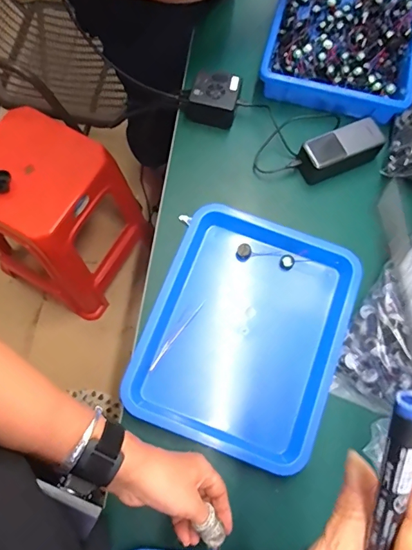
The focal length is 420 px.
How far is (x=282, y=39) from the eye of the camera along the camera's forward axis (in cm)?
75.1

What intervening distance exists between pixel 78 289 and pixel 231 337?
0.695 metres

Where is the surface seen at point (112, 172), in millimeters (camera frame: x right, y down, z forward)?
(-238, -258, 1070)

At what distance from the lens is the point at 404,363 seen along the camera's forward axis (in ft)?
1.773

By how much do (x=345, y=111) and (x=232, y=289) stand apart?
1.169ft

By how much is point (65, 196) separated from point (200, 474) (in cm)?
74.6

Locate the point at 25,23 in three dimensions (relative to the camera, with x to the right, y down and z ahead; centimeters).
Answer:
(-54.4, -75.4, 127.8)

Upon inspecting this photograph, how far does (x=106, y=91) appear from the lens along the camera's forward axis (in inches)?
47.56

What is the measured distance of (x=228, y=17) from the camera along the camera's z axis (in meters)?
0.806

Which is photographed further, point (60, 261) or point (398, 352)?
point (60, 261)

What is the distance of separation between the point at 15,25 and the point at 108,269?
0.781m

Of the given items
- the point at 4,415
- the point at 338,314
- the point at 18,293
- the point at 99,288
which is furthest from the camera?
the point at 18,293

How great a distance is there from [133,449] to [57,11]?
1.433m

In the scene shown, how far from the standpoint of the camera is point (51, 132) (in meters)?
1.038

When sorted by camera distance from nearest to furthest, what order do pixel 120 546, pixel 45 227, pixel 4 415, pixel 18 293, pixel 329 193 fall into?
pixel 4 415, pixel 120 546, pixel 329 193, pixel 45 227, pixel 18 293

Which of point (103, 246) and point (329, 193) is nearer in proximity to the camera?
point (329, 193)

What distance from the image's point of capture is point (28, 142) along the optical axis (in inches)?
40.40

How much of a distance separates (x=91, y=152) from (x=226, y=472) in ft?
2.535

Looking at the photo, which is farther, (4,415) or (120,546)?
(120,546)

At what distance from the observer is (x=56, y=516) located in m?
0.314

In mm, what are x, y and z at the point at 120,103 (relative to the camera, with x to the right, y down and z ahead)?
(-244, -485, 1203)

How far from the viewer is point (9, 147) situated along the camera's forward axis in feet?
3.329

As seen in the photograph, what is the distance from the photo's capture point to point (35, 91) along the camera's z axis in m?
1.209
